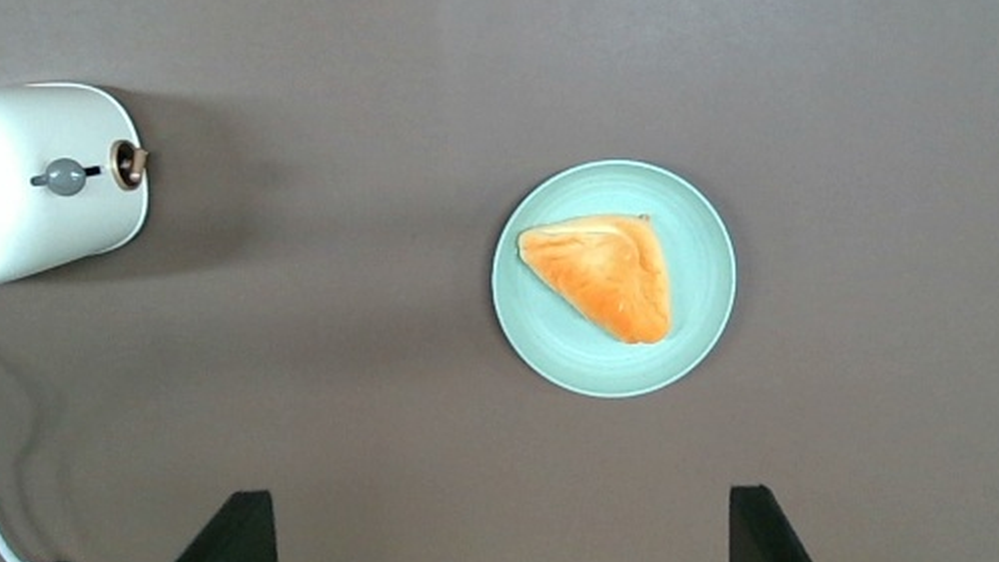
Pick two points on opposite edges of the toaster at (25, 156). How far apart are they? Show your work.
True size: about 12.6 cm
Endpoints: (22, 89), (31, 274)
Apparent size = sqrt((31 - 22)^2 + (274 - 89)^2) = 185 px
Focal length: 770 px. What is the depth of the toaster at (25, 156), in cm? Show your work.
Depth = focal length * true size / apparent size = 770 * 12.6 / 185 = 52.4 cm
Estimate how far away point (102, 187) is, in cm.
55.6
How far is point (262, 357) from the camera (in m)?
0.66
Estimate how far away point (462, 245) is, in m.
0.65
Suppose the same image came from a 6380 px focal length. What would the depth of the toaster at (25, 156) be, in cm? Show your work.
Depth = focal length * true size / apparent size = 6380 * 12.6 / 185 = 434.5 cm
